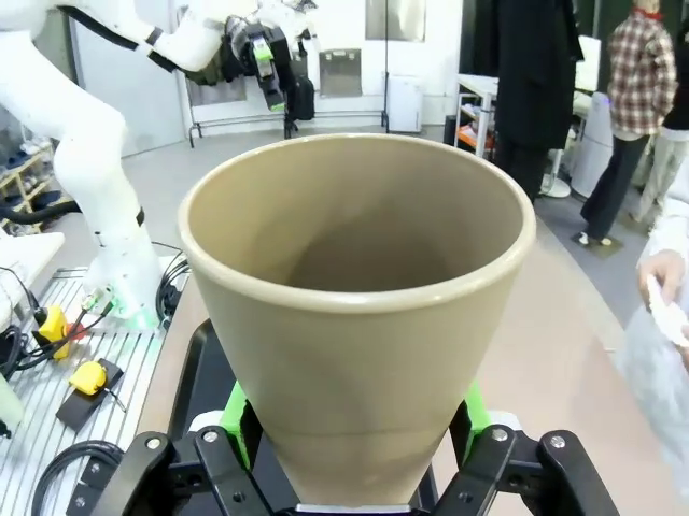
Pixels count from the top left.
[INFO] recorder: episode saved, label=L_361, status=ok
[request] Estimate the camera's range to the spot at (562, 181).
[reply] About 285.1 centimeters.
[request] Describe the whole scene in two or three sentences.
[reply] A gripper with black jaws and green parts holds a large beige cup over a table. A white robot arm stands on a ridged metal surface to the left, with cables and yellow items near its base. Several people are standing in the room on the right.
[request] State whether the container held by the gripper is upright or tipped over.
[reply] It is upright, with its open top facing up.
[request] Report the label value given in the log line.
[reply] L_361
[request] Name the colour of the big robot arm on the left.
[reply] White.
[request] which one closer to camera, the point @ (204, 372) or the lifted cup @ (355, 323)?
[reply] The lifted cup.
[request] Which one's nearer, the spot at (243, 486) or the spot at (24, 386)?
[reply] The spot at (243, 486).
